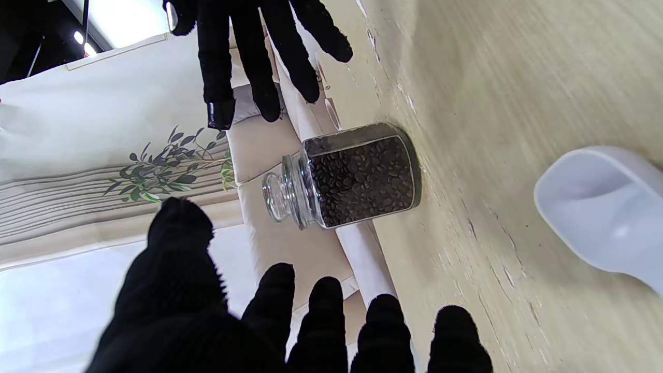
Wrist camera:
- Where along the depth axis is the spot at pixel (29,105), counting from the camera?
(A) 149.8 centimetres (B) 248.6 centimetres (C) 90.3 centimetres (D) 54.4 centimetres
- C
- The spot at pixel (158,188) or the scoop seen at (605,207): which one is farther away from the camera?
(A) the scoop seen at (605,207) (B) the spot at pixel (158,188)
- B
